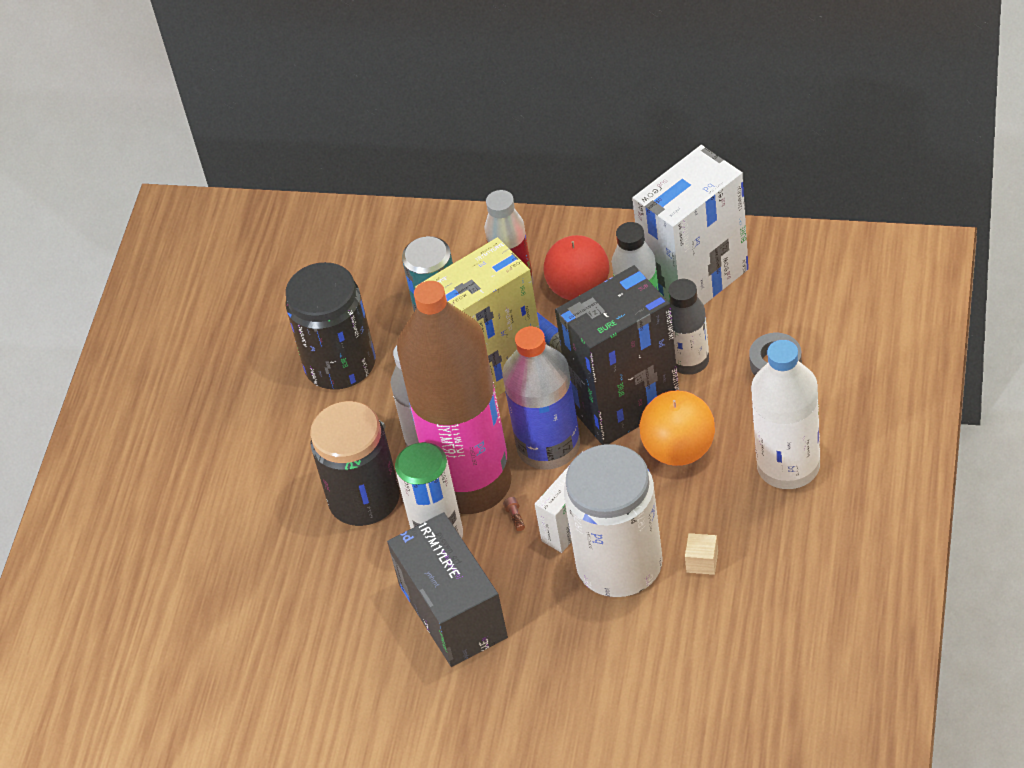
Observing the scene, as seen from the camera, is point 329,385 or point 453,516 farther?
point 329,385

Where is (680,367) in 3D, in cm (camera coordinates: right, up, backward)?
(18.3, 1.8, -271.0)

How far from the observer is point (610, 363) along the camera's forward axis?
2574mm

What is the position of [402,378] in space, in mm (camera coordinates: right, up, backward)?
(-114, 6, -2593)

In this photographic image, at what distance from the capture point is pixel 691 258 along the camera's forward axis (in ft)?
8.86

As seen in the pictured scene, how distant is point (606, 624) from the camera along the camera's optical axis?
2.53 m

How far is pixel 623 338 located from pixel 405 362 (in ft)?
0.79

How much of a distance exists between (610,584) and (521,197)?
0.80m

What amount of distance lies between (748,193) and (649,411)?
0.57 m

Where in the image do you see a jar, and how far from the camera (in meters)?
(613,520), 2.440 meters

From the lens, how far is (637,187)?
312.5 cm

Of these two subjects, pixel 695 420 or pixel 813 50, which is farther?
pixel 813 50

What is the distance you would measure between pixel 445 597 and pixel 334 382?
14.54 inches

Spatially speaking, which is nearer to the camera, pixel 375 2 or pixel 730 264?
pixel 730 264

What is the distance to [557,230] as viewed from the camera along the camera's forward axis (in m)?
2.87

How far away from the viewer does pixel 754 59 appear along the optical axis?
9.558 ft

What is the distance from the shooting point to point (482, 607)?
8.106ft

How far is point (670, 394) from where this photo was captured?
102.95 inches
